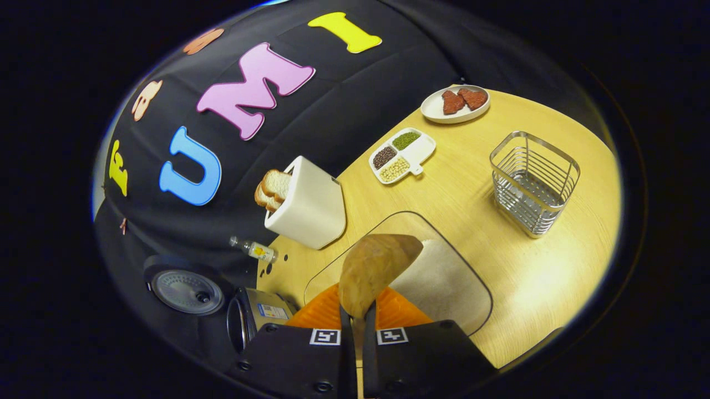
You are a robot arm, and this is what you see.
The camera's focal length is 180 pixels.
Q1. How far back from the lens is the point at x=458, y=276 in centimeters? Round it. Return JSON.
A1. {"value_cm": 19}

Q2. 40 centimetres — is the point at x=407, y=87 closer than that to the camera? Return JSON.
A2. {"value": false}

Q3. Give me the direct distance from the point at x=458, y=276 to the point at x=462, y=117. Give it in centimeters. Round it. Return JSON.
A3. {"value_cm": 36}

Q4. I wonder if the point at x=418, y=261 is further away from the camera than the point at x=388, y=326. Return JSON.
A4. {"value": true}

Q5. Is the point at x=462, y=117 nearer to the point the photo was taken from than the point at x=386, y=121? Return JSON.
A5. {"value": true}

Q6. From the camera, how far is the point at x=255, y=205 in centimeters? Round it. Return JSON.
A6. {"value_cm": 65}

